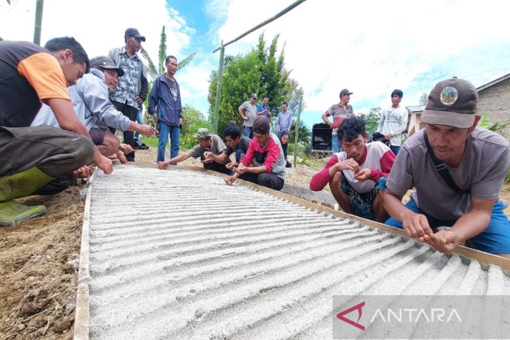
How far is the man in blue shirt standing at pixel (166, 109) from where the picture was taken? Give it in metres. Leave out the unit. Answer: 4.33
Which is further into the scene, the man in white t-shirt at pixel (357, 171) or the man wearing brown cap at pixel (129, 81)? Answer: man wearing brown cap
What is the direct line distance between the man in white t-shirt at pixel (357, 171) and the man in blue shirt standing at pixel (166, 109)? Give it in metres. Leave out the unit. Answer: 2.90
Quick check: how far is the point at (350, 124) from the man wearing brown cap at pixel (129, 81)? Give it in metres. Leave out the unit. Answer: 2.93
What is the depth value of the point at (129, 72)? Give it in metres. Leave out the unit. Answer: 3.92
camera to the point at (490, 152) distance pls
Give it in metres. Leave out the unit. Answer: 1.91
